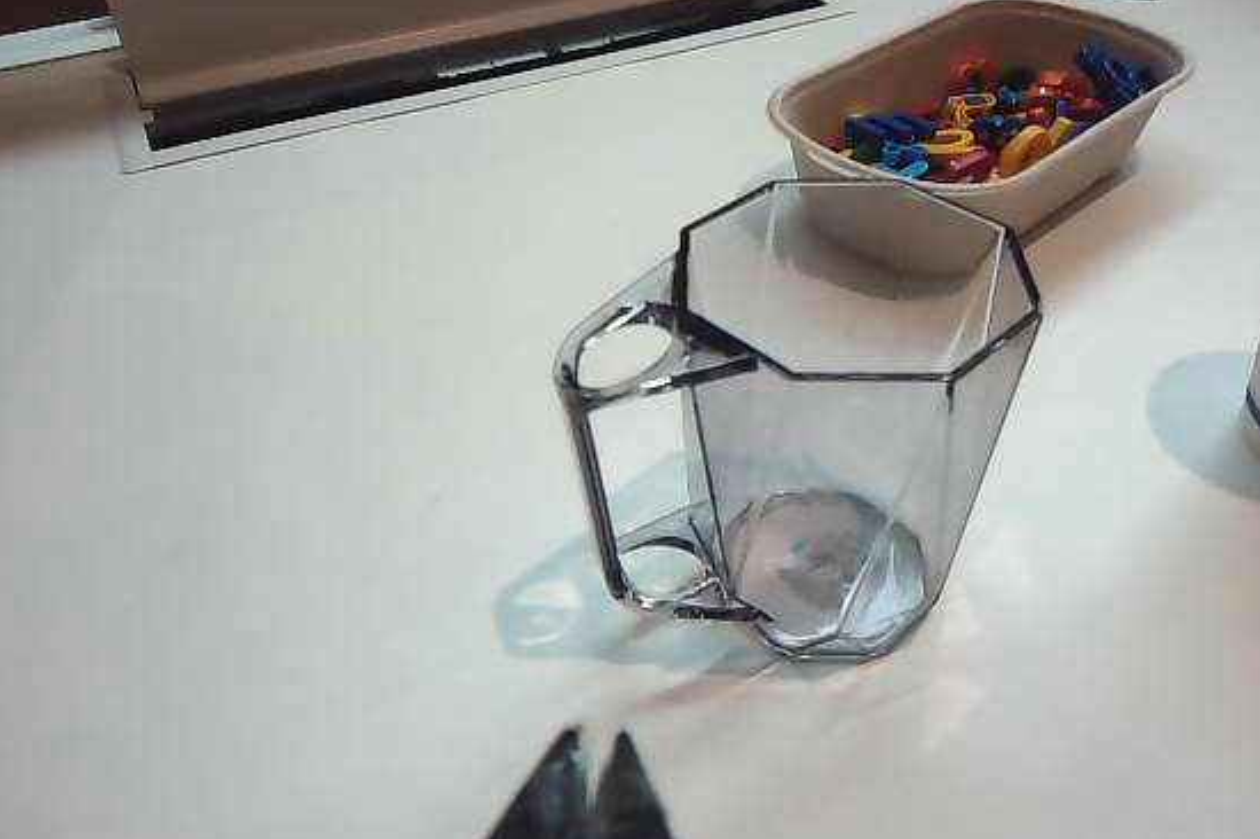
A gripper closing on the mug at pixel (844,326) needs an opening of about 9.6 cm.
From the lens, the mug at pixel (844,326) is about 27.0 cm away.
